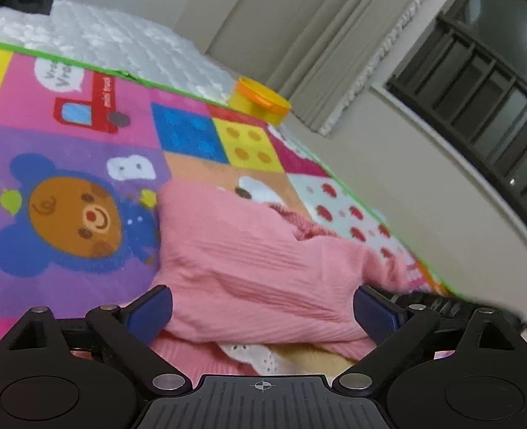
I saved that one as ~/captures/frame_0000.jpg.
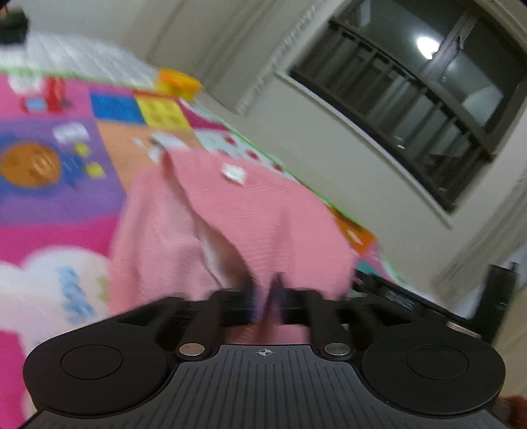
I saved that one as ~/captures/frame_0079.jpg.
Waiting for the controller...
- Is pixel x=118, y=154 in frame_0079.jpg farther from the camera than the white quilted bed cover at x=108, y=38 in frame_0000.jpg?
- No
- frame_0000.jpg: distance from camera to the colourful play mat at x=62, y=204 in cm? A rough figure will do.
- 20cm
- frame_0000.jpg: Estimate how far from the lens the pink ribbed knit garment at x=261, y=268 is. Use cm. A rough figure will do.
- 21cm
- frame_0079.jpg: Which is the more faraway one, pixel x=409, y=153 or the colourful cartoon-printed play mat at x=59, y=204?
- Pixel x=409, y=153
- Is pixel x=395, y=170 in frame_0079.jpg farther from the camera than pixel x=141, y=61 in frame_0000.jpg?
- Yes
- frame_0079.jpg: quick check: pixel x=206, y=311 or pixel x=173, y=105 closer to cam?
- Pixel x=206, y=311
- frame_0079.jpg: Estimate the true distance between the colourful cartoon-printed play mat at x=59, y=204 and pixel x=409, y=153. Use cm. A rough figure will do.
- 163cm
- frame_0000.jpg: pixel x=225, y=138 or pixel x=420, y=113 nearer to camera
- Pixel x=225, y=138
